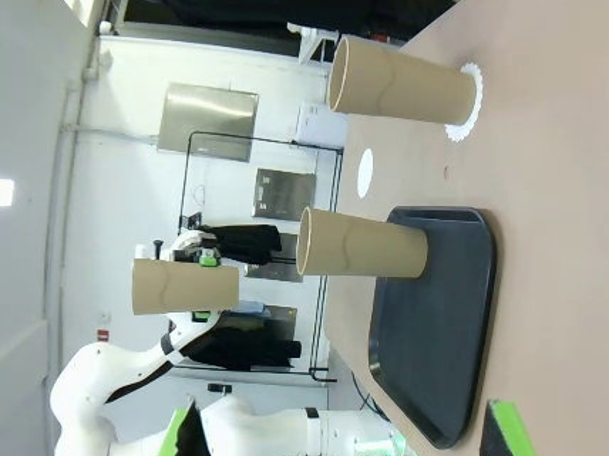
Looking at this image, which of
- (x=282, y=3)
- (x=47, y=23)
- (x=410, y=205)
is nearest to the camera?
(x=410, y=205)

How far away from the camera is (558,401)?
0.351 meters

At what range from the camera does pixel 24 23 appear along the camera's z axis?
267.8 centimetres

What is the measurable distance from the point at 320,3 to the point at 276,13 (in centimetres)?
21.6

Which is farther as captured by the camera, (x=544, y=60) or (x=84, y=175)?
(x=84, y=175)

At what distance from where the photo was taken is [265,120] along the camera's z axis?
14.110 feet

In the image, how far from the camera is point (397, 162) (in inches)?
32.10

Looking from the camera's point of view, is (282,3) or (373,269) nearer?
(373,269)

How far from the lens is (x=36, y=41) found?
2931 mm

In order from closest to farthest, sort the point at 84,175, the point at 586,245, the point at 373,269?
the point at 586,245
the point at 373,269
the point at 84,175

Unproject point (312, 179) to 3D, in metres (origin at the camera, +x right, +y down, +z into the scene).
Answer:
(0.064, -0.411, 4.366)

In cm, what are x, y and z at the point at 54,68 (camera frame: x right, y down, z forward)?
(-181.8, -117.9, 335.5)

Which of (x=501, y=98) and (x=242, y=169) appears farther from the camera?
(x=242, y=169)

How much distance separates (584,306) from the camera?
341 mm

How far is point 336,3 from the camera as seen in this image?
2203 mm

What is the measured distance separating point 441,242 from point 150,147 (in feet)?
12.758

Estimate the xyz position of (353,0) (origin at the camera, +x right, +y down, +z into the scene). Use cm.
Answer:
(20.9, -103.9, 219.6)

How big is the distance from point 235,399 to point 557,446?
0.772m

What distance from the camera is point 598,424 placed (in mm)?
302

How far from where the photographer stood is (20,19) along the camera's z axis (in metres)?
2.607

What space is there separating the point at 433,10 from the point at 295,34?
215.6cm

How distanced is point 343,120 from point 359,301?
3.501 metres

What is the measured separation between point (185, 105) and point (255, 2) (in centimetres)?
214.5
